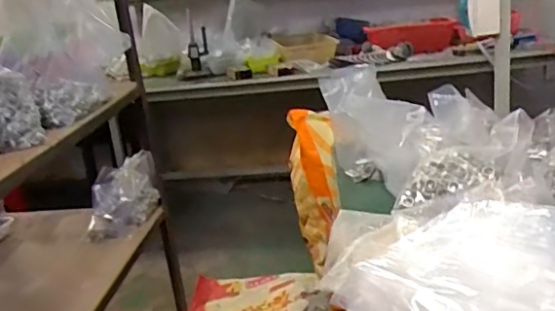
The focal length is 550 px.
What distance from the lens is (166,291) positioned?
2172 millimetres

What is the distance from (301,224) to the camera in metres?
1.76

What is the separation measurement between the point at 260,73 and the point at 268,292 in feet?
3.04

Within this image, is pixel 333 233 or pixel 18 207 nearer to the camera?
pixel 333 233

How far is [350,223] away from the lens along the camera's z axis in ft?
3.45

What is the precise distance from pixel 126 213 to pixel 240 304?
0.73 meters

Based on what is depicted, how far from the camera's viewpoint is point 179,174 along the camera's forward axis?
8.965 ft

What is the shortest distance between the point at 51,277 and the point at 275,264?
1.16 m

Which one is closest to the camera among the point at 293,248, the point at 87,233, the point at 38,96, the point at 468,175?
the point at 38,96

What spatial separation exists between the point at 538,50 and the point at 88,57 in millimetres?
2215

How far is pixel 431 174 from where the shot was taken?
3.676 ft

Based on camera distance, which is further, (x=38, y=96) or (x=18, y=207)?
(x=18, y=207)

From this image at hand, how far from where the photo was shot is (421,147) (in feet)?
4.24

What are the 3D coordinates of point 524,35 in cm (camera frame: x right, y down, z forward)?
(118.4, -57.7, 261.5)

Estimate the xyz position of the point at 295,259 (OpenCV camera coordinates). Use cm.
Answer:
(7.7, 44.2, 232.4)

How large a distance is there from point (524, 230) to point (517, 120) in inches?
12.05

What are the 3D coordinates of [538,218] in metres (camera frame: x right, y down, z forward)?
(0.415, 0.100, 0.866)

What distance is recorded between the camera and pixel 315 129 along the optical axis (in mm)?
1620

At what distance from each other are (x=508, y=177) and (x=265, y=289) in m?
1.18

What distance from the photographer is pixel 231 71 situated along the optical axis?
2.47m

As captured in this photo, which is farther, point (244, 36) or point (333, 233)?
point (244, 36)

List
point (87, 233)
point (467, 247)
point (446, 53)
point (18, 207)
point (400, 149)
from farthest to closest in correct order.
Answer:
1. point (446, 53)
2. point (18, 207)
3. point (87, 233)
4. point (400, 149)
5. point (467, 247)

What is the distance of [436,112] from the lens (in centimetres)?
121.6
